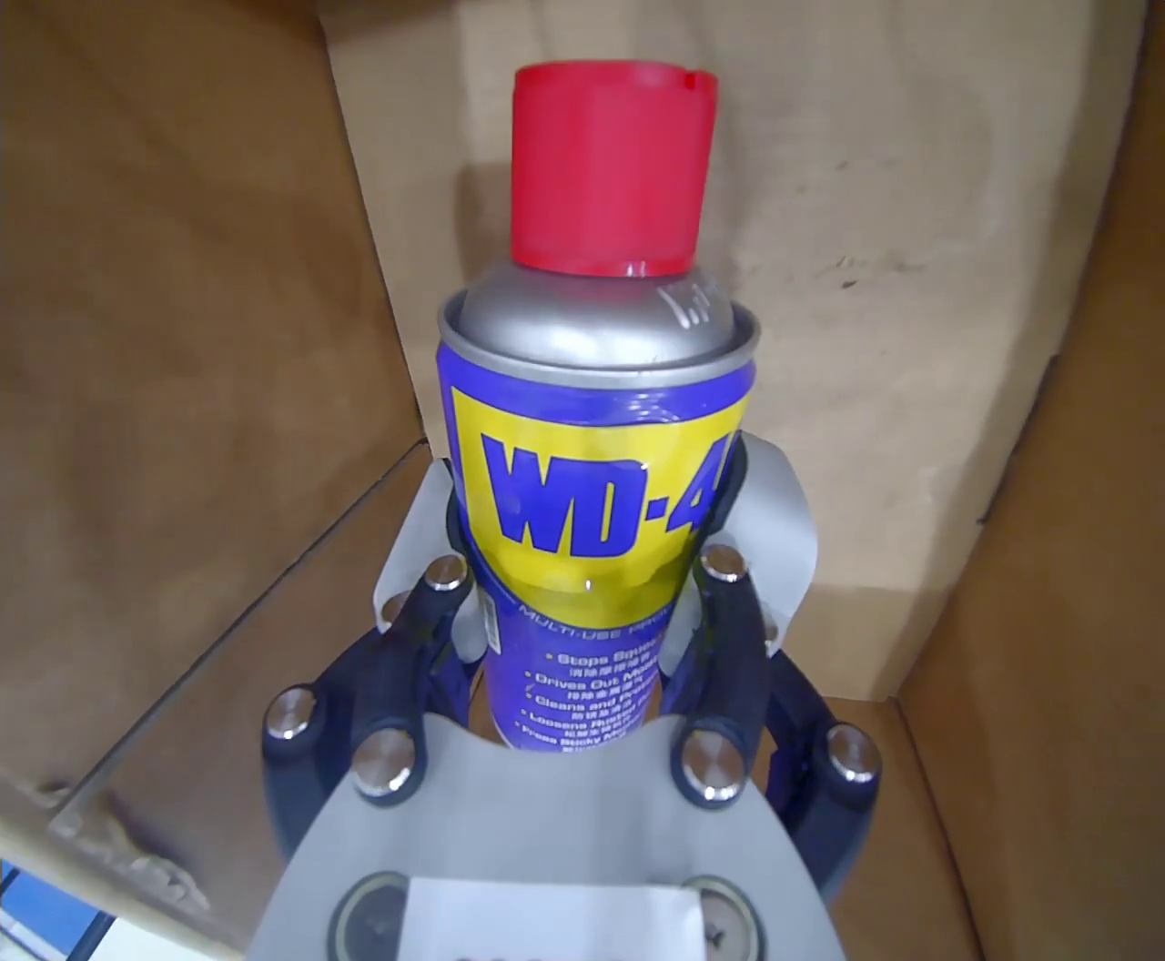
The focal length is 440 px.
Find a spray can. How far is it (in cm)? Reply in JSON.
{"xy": [596, 369], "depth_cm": 6.6}
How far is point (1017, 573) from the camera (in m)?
0.140
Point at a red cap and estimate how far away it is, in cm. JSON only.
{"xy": [612, 141], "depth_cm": 6.0}
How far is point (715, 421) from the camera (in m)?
0.074
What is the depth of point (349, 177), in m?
0.131
